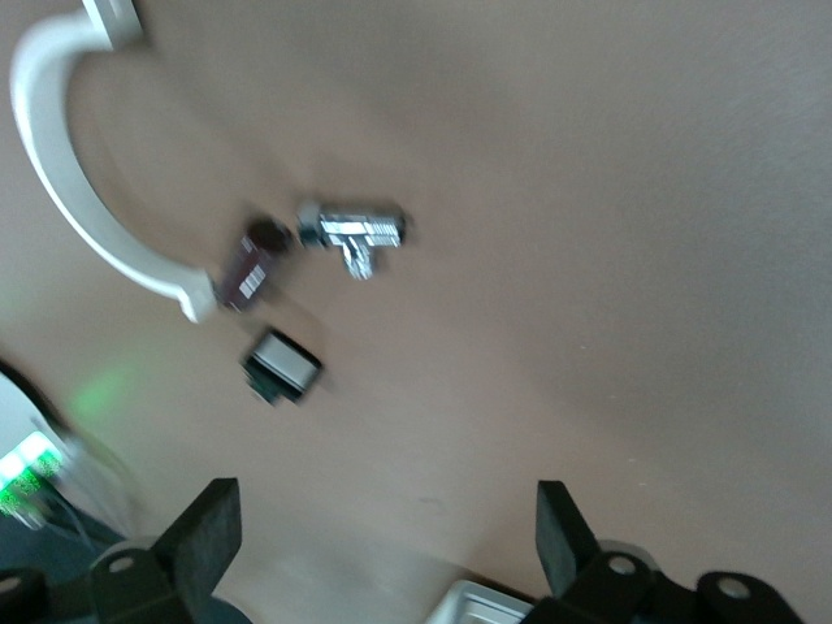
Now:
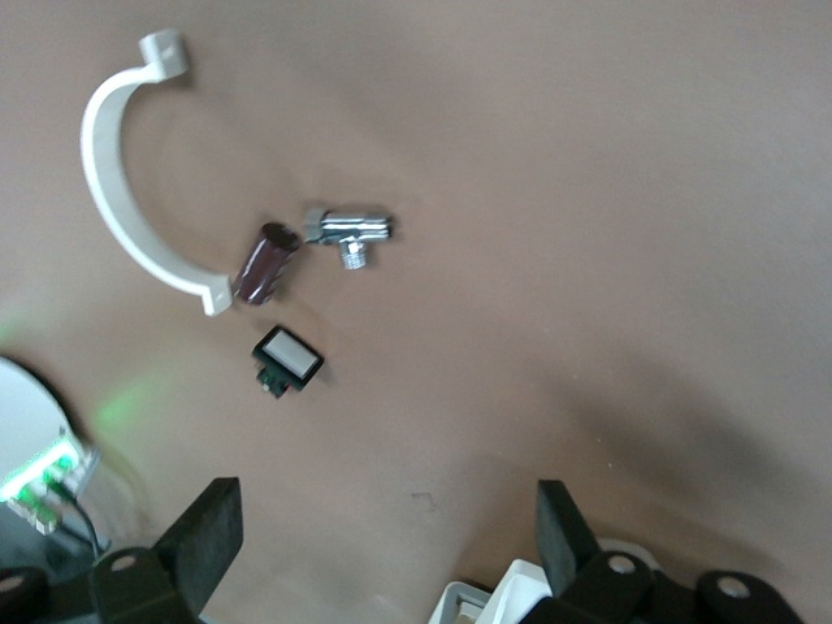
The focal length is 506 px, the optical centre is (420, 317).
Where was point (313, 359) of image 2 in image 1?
[311, 367]
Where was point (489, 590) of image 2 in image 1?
[498, 588]
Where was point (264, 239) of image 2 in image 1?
[251, 243]
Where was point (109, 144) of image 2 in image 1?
[52, 116]
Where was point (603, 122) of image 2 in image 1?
[681, 110]
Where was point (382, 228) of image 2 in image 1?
[392, 230]
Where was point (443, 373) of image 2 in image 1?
[459, 385]
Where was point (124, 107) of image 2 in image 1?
[67, 74]
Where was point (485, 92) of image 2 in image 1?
[529, 66]
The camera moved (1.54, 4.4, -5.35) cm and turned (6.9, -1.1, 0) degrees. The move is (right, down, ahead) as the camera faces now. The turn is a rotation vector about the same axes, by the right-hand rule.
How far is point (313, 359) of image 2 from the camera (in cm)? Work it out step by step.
In image 1: (311, 367)
Lens distortion: small
With the camera's turn undone = (311, 367) rotated by (-6.9, 1.1, 0) degrees = (319, 429)
Disparity in y = 429 - 359 = 70 px
Pixels from centre = 429 - 317 = 112 px
Depth = (focal length * move down - pixels from centre * move ahead) / disparity = (506 * 4.4 - 112 * (-5.35)) / 70 = (2226.4 - (-599.2)) / 70 = 2825.6 / 70 = 40.4 cm
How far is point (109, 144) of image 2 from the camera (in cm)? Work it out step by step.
In image 1: (52, 116)
Lens distortion: small
With the camera's turn undone = (52, 116) rotated by (-6.9, 1.1, 0) degrees = (80, 186)
Disparity in y = 186 - 144 = 42 px
Pixels from centre = 186 - 317 = -131 px
Depth = (focal length * move down - pixels from centre * move ahead) / disparity = (506 * 4.4 - (-131) * (-5.35)) / 42 = (2226.4 - 700.85) / 42 = 1525.55 / 42 = 36.3 cm
